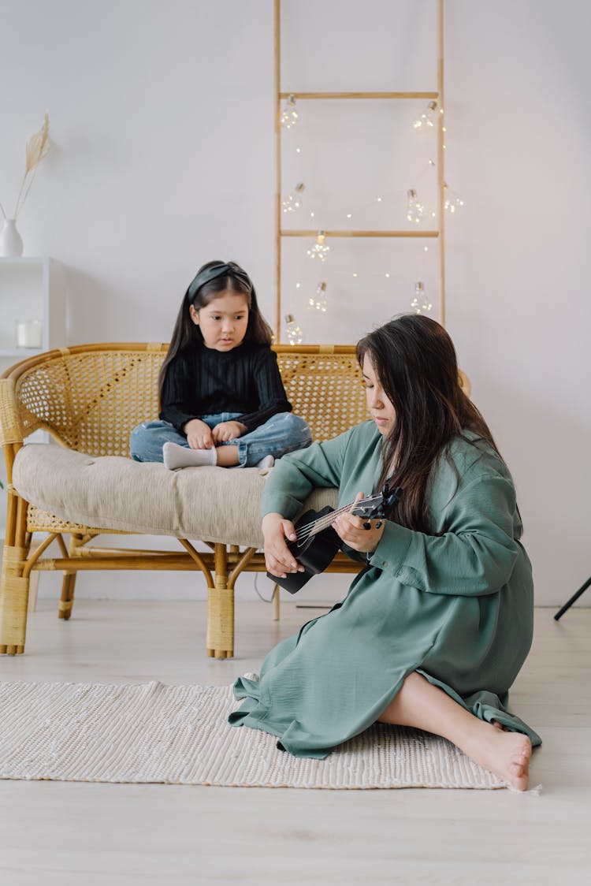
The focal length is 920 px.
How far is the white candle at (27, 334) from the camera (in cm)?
265.8
